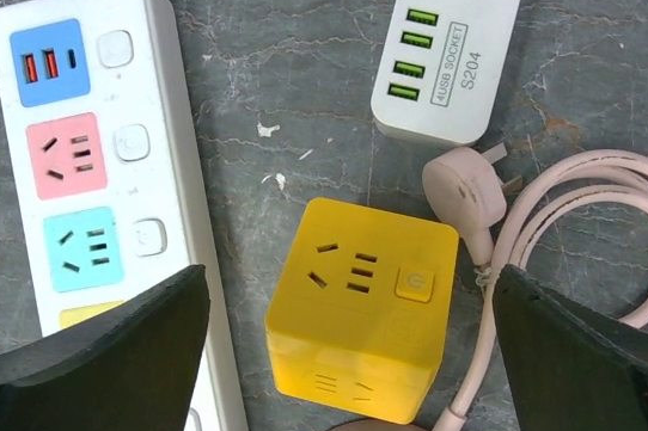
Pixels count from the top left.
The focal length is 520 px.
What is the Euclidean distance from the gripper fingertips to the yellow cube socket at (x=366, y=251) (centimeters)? Approximately 3.7 centimeters.
